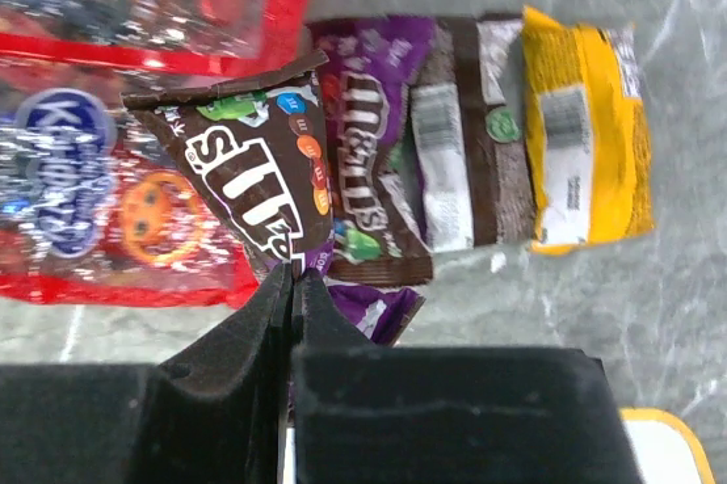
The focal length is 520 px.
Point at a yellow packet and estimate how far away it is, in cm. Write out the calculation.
Position in the image: (585, 113)
Opposite edges: (583, 25), (593, 244)
Apparent span = sqrt((593 - 583)^2 + (244 - 25)^2) = 219 px
Real span ≈ 10.4 cm
Distance from the camera = focal length * real span / apparent span = 520 * 10.4 / 219 = 24.7 cm
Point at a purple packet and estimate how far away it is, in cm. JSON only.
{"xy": [378, 54], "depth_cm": 22.9}
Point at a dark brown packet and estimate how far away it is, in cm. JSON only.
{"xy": [247, 139], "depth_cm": 14.0}
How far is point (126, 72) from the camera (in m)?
0.197
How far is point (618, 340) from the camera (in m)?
0.278
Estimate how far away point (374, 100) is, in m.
0.230
